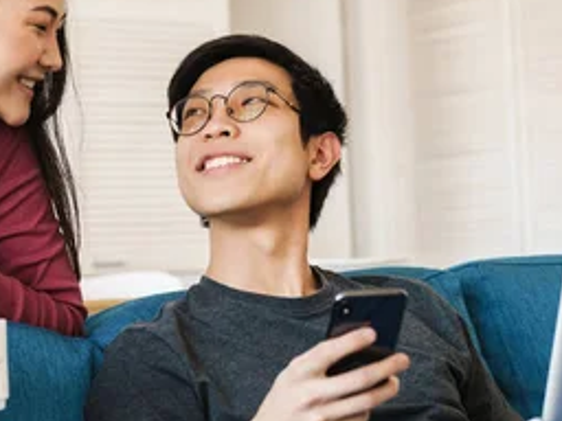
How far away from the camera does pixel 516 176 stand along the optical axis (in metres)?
5.82

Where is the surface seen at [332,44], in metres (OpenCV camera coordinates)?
(0.22, -0.72, 6.35)

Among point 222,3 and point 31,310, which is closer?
point 31,310

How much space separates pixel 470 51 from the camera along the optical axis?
6.02 metres

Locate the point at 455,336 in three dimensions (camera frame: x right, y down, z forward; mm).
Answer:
(233, 169, 1956)

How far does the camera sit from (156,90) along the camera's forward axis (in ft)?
17.4

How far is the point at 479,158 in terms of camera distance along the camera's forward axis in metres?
5.99

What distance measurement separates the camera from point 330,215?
6328 mm

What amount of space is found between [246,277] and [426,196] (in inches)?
173

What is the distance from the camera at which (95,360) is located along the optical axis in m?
1.78

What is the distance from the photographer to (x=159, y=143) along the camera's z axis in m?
5.27

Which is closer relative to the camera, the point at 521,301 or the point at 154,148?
the point at 521,301

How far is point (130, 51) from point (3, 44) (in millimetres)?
3400

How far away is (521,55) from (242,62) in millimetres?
3919

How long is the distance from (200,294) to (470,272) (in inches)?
19.6

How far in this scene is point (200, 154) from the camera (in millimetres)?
1951

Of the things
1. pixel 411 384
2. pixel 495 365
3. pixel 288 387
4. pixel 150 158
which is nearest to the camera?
pixel 288 387

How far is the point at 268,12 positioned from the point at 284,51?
435cm

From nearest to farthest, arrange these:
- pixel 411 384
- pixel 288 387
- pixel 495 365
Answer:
pixel 288 387 < pixel 411 384 < pixel 495 365

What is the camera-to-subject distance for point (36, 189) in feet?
6.41

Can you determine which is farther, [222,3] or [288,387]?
[222,3]

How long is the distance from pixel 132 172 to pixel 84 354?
344cm

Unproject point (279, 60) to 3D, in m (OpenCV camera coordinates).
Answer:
(0.00, -0.21, 2.06)
